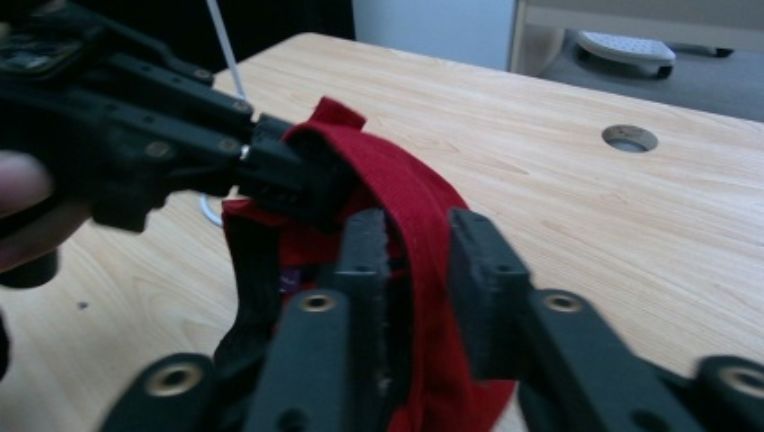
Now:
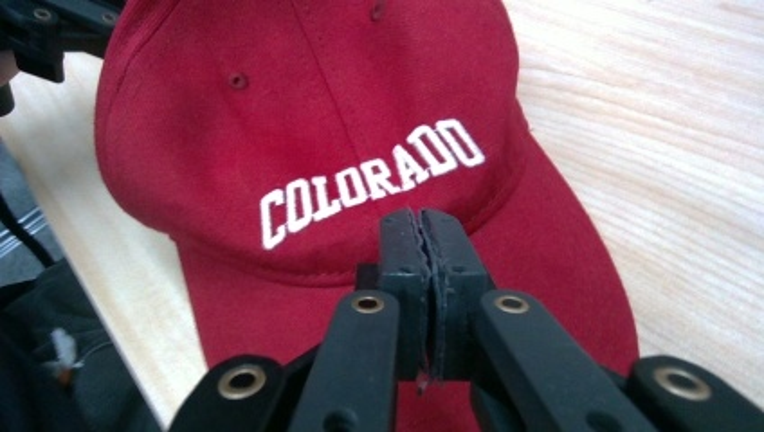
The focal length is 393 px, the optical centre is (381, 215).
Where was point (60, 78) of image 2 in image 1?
moved
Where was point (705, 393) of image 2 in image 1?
on the gripper
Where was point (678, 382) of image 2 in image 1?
on the gripper
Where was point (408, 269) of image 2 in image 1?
on the gripper
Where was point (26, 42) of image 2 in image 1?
moved
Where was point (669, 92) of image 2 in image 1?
hidden
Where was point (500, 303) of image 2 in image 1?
on the gripper
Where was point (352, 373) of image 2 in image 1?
on the gripper
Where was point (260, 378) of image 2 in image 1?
on the gripper
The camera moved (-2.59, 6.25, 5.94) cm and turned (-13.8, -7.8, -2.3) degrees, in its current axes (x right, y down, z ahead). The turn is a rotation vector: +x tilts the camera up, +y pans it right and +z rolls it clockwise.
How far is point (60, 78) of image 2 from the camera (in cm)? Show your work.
Match in image 1: it moved, so can't triangulate
Depth ≈ 17.6 cm
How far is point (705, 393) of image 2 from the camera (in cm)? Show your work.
Match in image 1: it moves with the camera, so can't triangulate
Depth ≈ 5.2 cm
